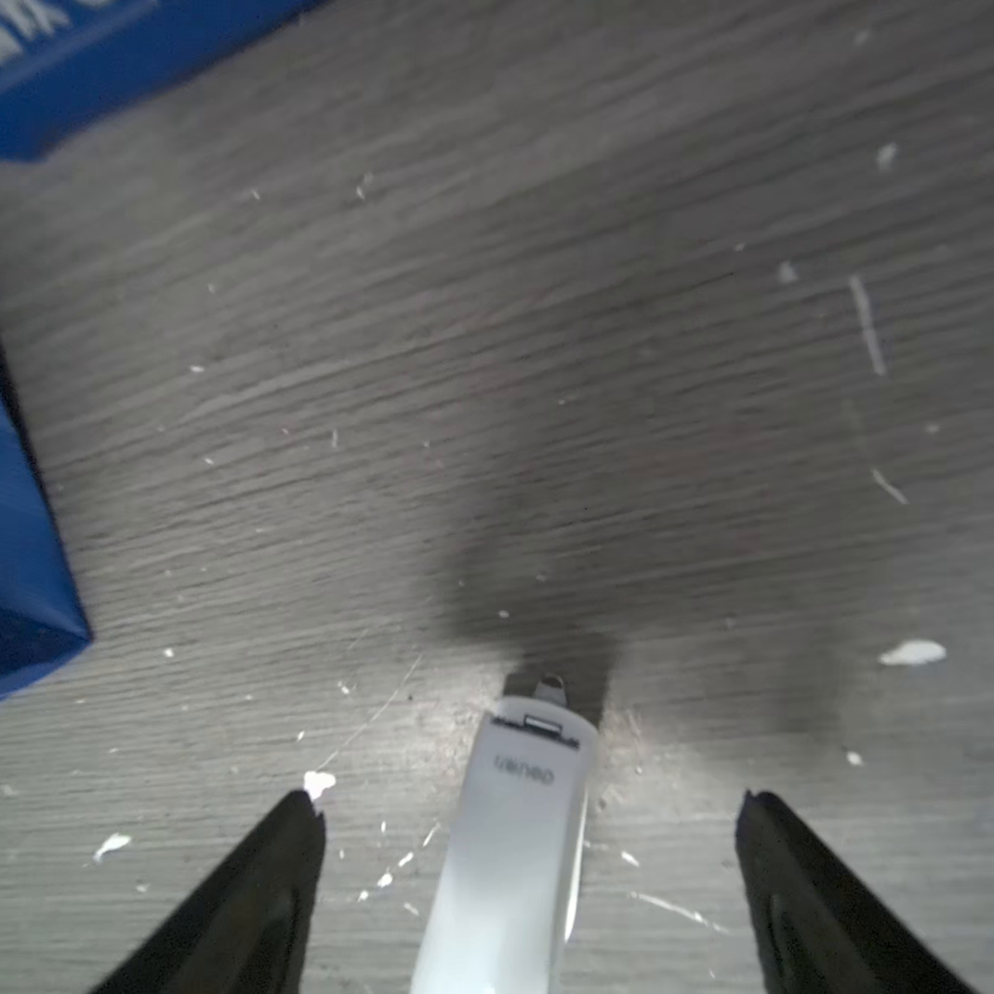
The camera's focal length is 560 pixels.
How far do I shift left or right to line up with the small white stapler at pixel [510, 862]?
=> 0.6 centimeters left
